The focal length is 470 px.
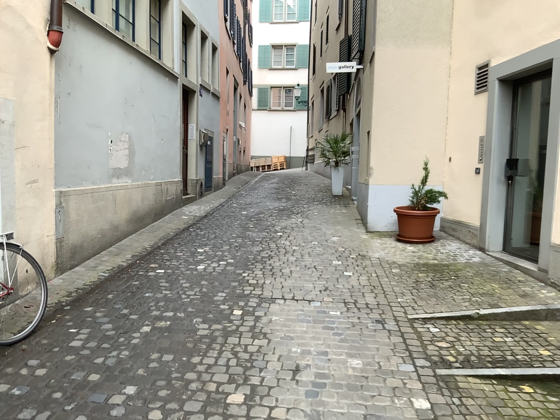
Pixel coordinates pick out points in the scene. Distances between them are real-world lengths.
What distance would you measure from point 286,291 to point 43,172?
2421 millimetres

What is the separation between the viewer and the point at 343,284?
4590 mm

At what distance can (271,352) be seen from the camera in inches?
124

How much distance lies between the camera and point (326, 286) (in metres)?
4.51

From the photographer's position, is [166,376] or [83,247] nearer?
[166,376]

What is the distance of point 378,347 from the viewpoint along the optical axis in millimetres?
3262

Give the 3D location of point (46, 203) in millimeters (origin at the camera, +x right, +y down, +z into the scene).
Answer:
(-2059, -61, 4191)

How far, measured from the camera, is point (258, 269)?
4992 millimetres

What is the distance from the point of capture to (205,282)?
457cm

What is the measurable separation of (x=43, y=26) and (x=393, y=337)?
3.88 m

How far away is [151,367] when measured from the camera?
290 centimetres

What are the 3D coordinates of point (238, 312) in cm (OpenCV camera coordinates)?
(-30, 84, 381)

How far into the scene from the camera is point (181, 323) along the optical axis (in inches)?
141

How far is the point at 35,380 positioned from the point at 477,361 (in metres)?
2.76

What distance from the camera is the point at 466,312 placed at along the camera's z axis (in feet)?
12.8

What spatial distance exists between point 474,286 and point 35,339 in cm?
393

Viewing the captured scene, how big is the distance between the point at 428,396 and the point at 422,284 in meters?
2.11

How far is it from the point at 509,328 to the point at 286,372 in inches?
77.4

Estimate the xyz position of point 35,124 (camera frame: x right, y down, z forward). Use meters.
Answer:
(-2.05, -0.73, 3.98)
